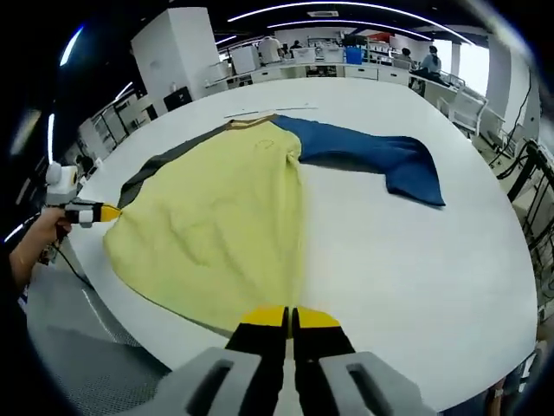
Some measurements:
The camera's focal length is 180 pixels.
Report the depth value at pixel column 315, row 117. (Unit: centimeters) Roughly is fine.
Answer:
37 cm
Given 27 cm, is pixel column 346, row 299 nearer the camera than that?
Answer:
Yes
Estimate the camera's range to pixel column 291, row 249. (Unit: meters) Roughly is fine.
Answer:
0.17 m
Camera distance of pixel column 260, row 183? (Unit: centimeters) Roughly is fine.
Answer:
24 cm
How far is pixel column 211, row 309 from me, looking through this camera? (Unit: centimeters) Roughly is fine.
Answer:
15 cm
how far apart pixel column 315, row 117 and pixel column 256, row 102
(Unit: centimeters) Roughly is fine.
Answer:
29 cm
